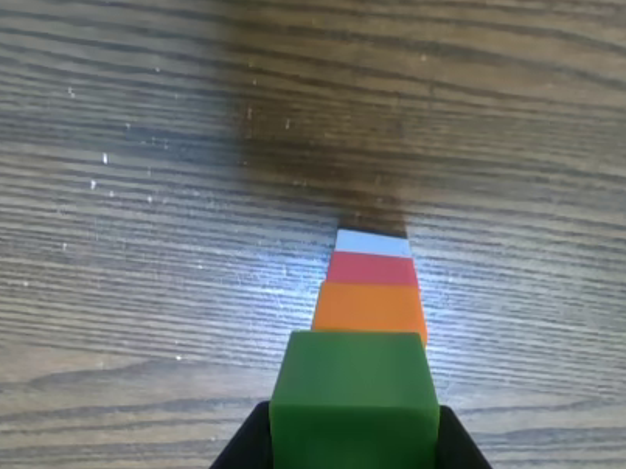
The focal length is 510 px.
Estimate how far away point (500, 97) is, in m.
0.167
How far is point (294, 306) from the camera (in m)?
0.196
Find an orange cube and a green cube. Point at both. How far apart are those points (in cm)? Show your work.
Orange cube: at (358, 306), depth ≈ 12.3 cm
Green cube: at (354, 406), depth ≈ 8.1 cm
Difference in the image plane ≈ 1.4 cm
Depth difference = 12.3 - 8.1 = 4.2 cm
Straight-line distance = √(difference in the image plane² + depth difference²) = √(1.4² + 4.2²) = 4.4 cm
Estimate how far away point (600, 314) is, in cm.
19.4
